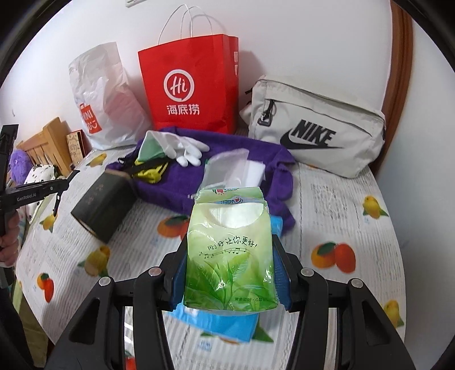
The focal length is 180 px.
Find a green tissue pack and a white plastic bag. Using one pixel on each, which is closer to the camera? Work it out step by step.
Green tissue pack: pixel (229, 263), depth ≈ 9.3 cm
White plastic bag: pixel (114, 120), depth ≈ 36.4 cm
Depths: 9.3 < 36.4
Closer to the camera: green tissue pack
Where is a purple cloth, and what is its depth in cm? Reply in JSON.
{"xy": [179, 183], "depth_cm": 33.4}
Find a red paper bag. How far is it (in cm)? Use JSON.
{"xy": [190, 77], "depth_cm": 32.4}
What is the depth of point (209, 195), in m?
0.122
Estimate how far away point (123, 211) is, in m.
0.274
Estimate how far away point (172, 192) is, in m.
0.272
